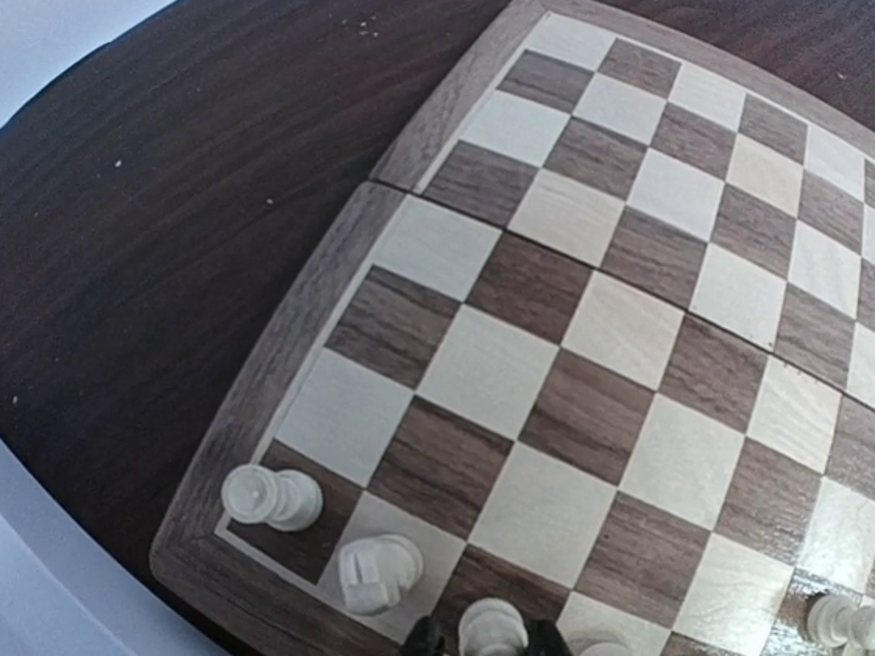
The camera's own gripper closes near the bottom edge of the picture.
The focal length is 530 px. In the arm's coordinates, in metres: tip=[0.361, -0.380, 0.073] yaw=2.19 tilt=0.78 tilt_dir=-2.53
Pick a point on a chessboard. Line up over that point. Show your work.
Chessboard: pixel (619, 346)
Going straight down, the gripper lands at: (486, 640)
Error right in the picture ~ 0.039 m
Error up in the picture ~ 0.075 m
Picture right, in the arm's axes = (cos(yaw), sin(yaw)) = (cos(2.19), sin(2.19)) = (-0.580, 0.814)
Picture up, in the arm's axes = (-sin(yaw), cos(yaw)) = (-0.814, -0.580)
Move = error right * picture right + error up * picture up = 0.039 * (-0.580, 0.814) + 0.075 * (-0.814, -0.580) = (-0.084, -0.012) m
Target = tip + move = (0.361, -0.380) + (-0.084, -0.012) = (0.277, -0.392) m
Distance to move = sqrt((-0.084)**2 + (-0.012)**2) = 0.085 m
Lined up already (within 0.02 m)? 0.085 >= 0.02, so no
